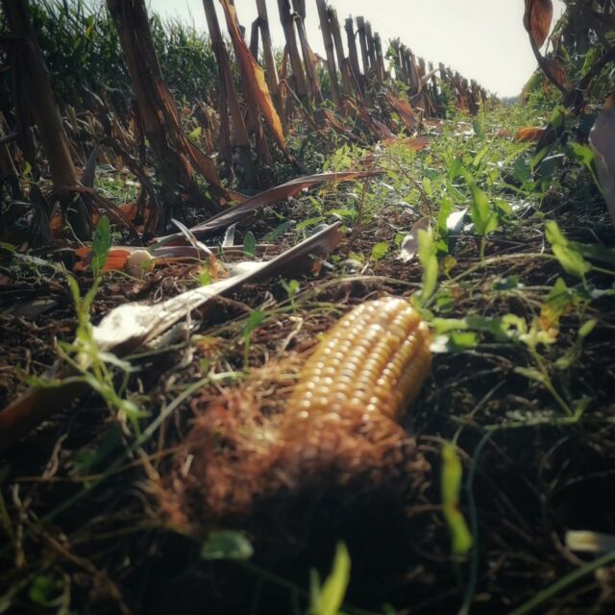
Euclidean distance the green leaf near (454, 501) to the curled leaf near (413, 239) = 36 cm
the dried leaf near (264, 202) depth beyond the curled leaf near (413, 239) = 15 cm
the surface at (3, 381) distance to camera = 46 cm
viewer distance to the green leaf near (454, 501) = 28 cm
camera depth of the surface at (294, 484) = 32 cm
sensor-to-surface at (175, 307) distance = 49 cm
